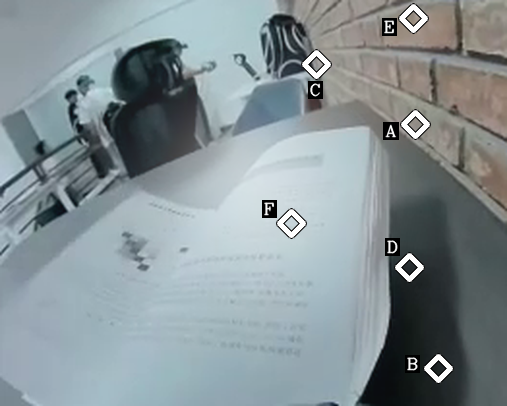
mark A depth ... 0.357 m
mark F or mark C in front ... Mark F
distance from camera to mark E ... 0.279 m
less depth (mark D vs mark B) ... Mark B
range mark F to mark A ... 0.294 m
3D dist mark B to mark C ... 1.909 m
